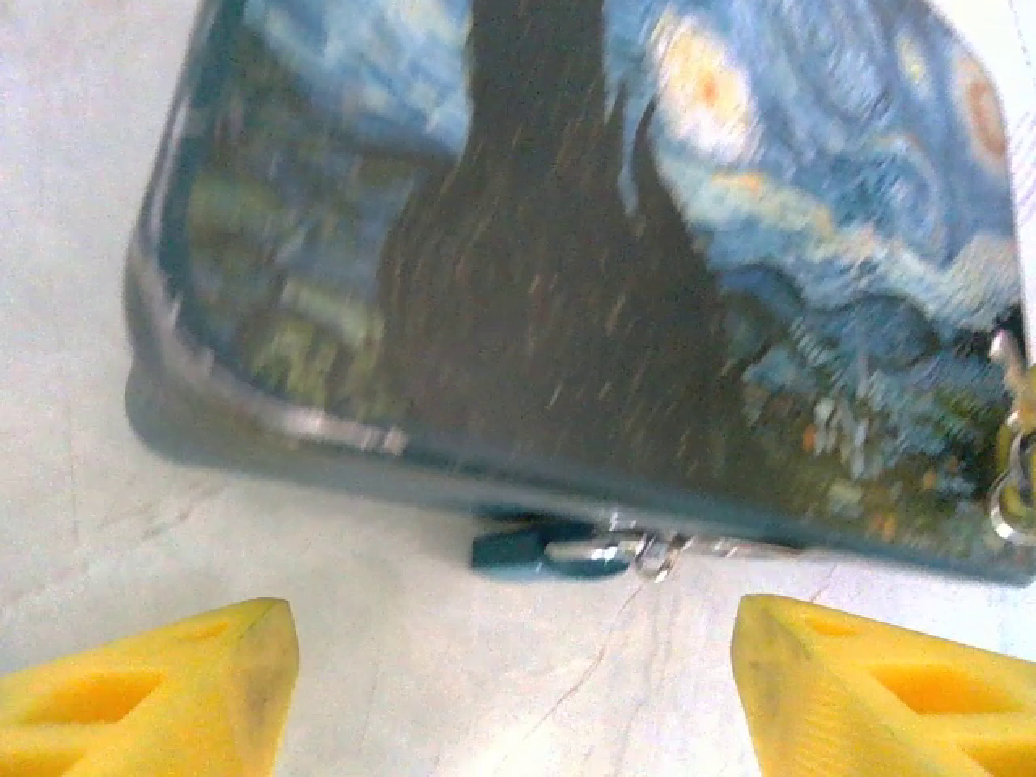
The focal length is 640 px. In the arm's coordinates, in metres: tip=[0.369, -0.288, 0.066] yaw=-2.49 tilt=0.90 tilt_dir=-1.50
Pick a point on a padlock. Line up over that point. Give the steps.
Padlock: at (547, 544)
Where the gripper would land: (384, 611)
Error right in the picture ≈ 0.025 m
Error up in the picture ≈ 0.014 m
Picture right, in the arm's axes = (cos(yaw), sin(yaw)) = (cos(-2.49), sin(-2.49)) = (-0.795, -0.606)
Picture up, in the arm's axes = (-sin(yaw), cos(yaw)) = (0.606, -0.795)
Move = error right × picture right + error up × picture up = 0.025 × (-0.795, -0.606) + 0.014 × (0.606, -0.795) = (-0.011, -0.026) m
Target = tip + move = (0.369, -0.288) + (-0.011, -0.026) = (0.358, -0.314) m
Distance to move = √((-0.011)² + (-0.026)²) = 0.028 m
Already lined up (within 0.02 m)? 0.028 ≥ 0.02, so no
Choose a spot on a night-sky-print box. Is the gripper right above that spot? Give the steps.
Night-sky-print box: at (646, 242)
Where the gripper would land: (384, 611)
Error right in the picture ≈ -0.001 m
Error up in the picture ≈ 0.050 m
Picture right, in the arm's axes = (cos(yaw), sin(yaw)) = (cos(-2.49), sin(-2.49)) = (-0.795, -0.606)
Picture up, in the arm's axes = (-sin(yaw), cos(yaw)) = (0.606, -0.795)
Move = error right × picture right + error up × picture up = -0.001 × (-0.795, -0.606) + 0.050 × (0.606, -0.795) = (0.031, -0.039) m
Target = tip + move = (0.369, -0.288) + (0.031, -0.039) = (0.400, -0.327) m
Distance to move = √(0.031² + (-0.039)²) = 0.050 m
Lined up (within 0.02 m)? 0.050 ≥ 0.02, so no
